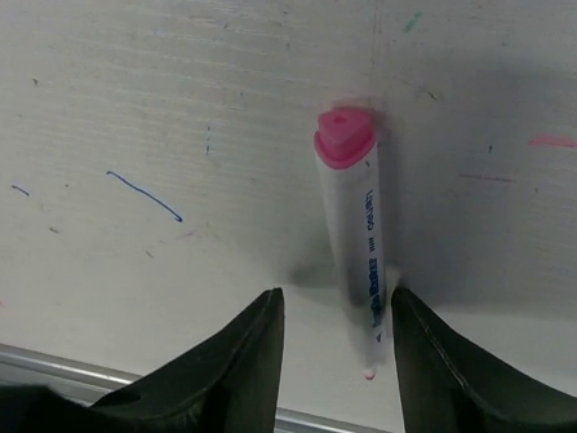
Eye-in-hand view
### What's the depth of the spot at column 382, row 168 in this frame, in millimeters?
Depth: 114 millimeters.

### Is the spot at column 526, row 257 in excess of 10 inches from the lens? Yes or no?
No.

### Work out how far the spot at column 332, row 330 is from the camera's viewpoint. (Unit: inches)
I'd say 6.8 inches.

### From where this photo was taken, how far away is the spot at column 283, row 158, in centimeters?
It's roughly 12.1 centimeters from the lens.

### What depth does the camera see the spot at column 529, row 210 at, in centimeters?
Somewhere near 11.0 centimeters.

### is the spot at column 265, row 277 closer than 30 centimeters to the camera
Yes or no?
Yes.

